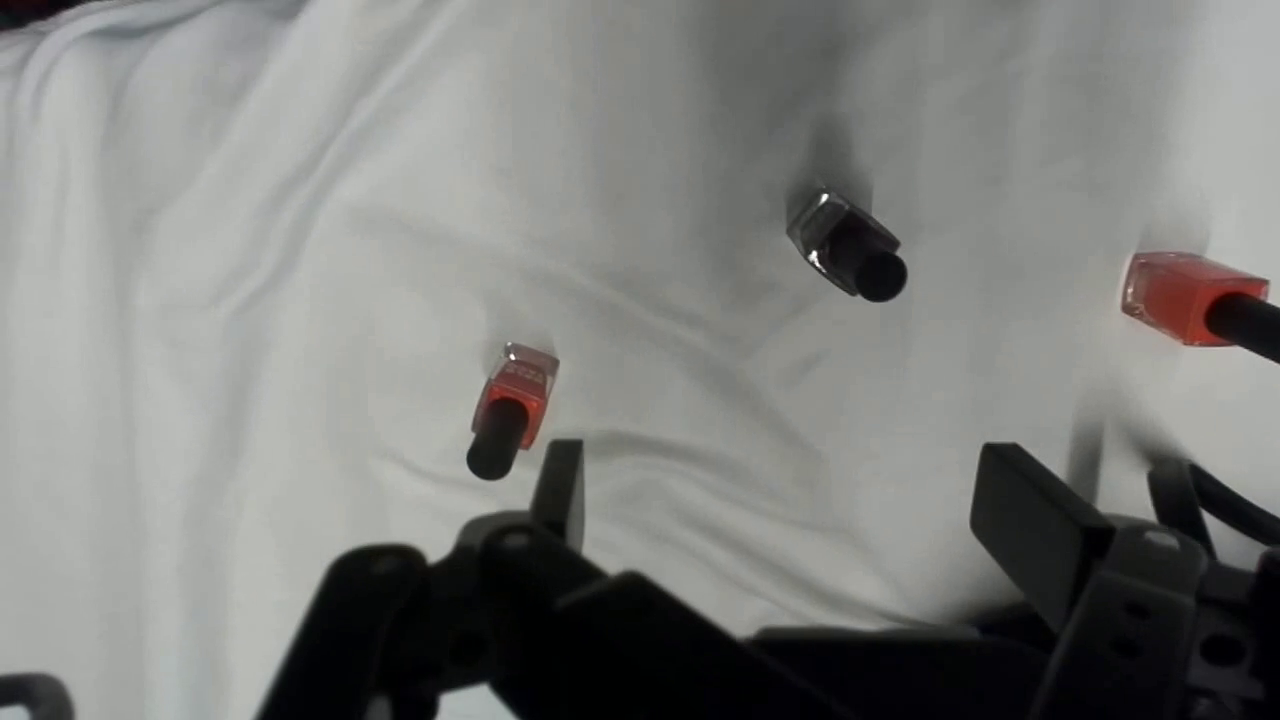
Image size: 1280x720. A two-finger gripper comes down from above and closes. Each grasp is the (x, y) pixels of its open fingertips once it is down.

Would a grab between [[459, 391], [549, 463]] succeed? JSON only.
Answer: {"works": true}

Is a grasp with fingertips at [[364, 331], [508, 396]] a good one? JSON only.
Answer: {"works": false, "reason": "finger_hits_object"}

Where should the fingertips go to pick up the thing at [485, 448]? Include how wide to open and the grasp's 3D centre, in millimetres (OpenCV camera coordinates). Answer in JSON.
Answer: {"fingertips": [[449, 404], [561, 434]], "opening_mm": 46, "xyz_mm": [-56, 22, 296]}

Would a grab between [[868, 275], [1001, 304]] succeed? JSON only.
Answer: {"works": false, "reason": "finger_hits_object"}

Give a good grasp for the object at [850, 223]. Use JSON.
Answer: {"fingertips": [[808, 300], [902, 202]]}

